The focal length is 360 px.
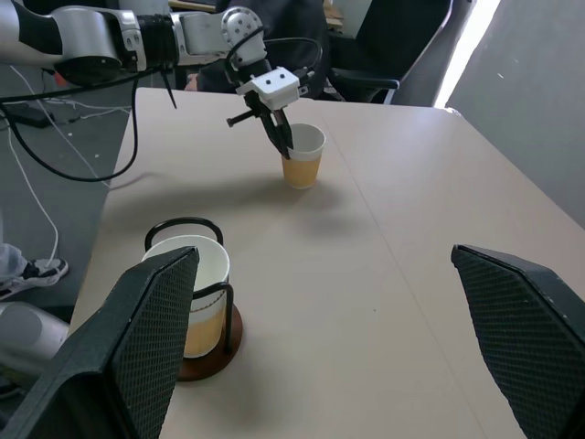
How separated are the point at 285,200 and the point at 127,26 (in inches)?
11.91

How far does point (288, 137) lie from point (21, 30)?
32.1 centimetres

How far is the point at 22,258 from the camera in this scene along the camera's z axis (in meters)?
1.110

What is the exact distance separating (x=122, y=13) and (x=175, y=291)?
0.420 m

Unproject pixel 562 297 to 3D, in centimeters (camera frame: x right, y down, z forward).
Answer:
(5.3, 1.5, 6.9)

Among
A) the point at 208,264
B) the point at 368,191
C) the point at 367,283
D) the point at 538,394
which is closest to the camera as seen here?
the point at 538,394

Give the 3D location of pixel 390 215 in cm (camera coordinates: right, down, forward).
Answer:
(16.4, -0.7, 57.5)

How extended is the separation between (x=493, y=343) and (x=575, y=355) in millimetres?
25

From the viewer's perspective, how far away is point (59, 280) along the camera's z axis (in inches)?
46.91

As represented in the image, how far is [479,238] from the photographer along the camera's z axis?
0.570 meters

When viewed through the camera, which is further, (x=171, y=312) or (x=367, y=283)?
(x=367, y=283)

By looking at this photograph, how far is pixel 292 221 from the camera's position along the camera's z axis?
1.722 feet

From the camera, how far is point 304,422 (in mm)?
326

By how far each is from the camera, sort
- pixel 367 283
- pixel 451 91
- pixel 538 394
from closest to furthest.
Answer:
pixel 538 394, pixel 367 283, pixel 451 91

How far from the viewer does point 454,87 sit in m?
1.309

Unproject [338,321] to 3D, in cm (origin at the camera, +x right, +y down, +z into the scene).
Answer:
(5.8, 11.7, 41.2)

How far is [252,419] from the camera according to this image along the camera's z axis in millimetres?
321

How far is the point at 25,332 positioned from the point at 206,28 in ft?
1.499

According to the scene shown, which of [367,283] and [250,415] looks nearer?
[250,415]

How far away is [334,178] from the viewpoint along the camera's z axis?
62.4 centimetres

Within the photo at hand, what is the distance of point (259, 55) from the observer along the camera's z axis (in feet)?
1.508

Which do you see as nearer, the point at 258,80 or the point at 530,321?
the point at 530,321

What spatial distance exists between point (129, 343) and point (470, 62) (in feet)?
4.776
